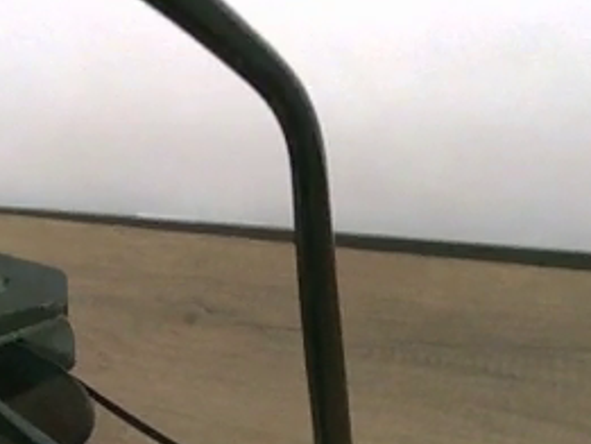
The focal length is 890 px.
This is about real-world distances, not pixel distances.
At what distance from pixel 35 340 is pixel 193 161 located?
0.53 m

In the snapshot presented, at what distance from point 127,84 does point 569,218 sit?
0.35m

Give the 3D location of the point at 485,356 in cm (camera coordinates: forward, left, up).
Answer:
(58.2, -12.1, -8.7)

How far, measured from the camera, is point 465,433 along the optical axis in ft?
1.76

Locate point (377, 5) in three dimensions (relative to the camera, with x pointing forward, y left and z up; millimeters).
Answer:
(594, -50, 136)

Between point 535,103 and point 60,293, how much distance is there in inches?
17.46

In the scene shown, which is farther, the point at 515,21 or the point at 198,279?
the point at 198,279

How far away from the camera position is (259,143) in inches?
27.92

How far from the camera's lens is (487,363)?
22.68 inches

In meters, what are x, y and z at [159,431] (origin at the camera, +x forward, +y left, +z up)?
(0.589, 0.093, -0.143)

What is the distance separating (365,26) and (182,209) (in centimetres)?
26.6

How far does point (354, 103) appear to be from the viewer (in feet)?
2.13

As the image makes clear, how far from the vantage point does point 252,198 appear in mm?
753

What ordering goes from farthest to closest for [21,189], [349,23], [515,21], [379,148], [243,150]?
[21,189] > [243,150] > [379,148] > [349,23] > [515,21]

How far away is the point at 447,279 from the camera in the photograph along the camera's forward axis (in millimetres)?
645

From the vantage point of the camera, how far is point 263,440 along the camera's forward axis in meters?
0.56

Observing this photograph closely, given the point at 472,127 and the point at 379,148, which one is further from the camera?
the point at 379,148

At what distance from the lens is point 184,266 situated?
2.380 feet

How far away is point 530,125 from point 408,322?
0.15m

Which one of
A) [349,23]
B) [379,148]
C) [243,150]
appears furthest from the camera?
[243,150]

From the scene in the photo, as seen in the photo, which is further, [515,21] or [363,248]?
[363,248]

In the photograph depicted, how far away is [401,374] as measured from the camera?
58.4 centimetres
